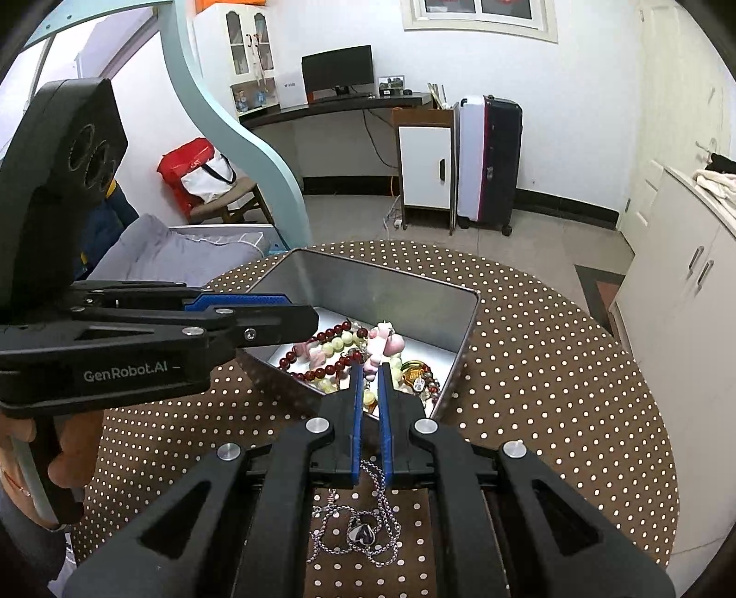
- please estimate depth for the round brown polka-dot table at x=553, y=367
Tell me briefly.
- Approximately 18.1cm.
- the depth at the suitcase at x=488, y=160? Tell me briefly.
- It's about 125.6cm away.
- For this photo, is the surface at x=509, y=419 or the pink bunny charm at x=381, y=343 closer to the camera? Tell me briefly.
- That's the pink bunny charm at x=381, y=343.
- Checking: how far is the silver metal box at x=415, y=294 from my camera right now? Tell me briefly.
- Close to 18.2cm.
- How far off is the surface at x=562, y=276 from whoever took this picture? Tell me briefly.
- Somewhere near 122.3cm.
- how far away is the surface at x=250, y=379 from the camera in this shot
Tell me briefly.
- Maybe 19.6cm.
